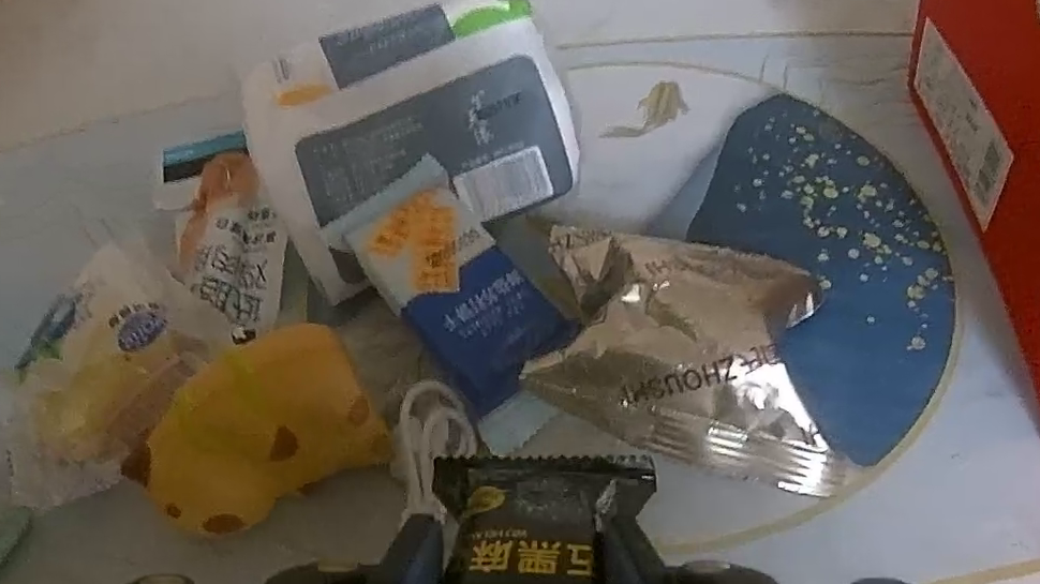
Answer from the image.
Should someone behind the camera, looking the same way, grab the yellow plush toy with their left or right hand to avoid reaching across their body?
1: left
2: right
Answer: 1
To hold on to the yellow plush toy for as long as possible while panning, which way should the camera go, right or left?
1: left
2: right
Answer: 1
